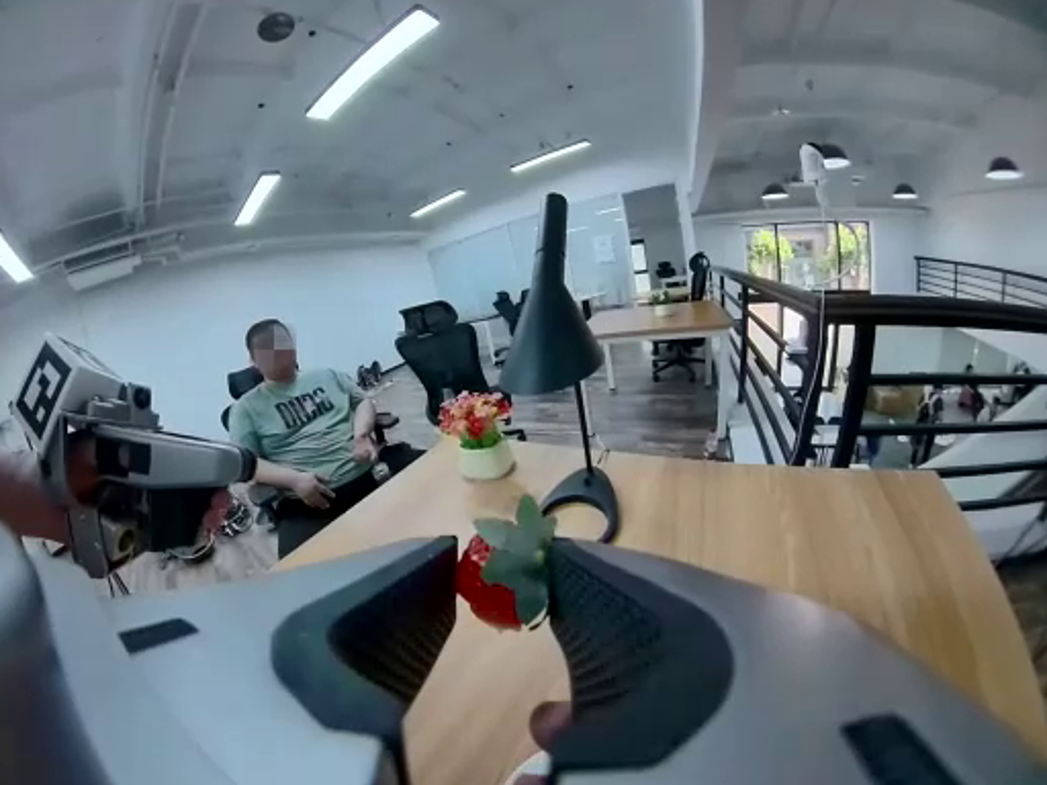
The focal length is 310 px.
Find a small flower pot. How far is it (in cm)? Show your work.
Pixel: (493, 463)
Endpoints: (460, 468), (511, 455)
Size in pixels = √((511 - 460)² + (468 - 455)²) = 53 px
True size ≈ 12.1 cm
Distance from the camera = focal length · true size / size in pixels = 310 · 12.1 / 53 = 70.8 cm
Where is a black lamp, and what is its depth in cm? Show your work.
Pixel: (553, 350)
Endpoints: (501, 374), (600, 364)
Size in pixels = √((600 - 501)² + (374 - 364)²) = 100 px
True size ≈ 12.4 cm
Distance from the camera = focal length · true size / size in pixels = 310 · 12.4 / 100 = 38.4 cm
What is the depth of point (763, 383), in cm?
142.8
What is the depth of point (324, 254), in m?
4.890
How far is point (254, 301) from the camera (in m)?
3.955
